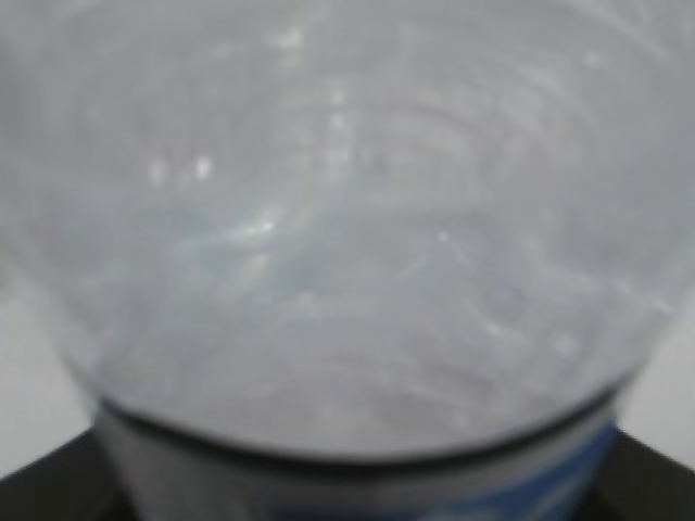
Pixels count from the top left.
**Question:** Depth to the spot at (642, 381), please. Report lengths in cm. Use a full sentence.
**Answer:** The spot at (642, 381) lies at roughly 32.7 cm from the camera.

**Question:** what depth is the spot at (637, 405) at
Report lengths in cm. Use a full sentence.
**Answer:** In this image, the depth of the spot at (637, 405) is roughly 31.3 cm.

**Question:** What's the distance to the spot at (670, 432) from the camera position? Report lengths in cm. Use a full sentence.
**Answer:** From the lens, the spot at (670, 432) is about 29.9 cm away.

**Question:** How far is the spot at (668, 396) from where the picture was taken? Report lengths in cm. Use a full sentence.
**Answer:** The camera's distance to the spot at (668, 396) comes out to 31.8 cm.

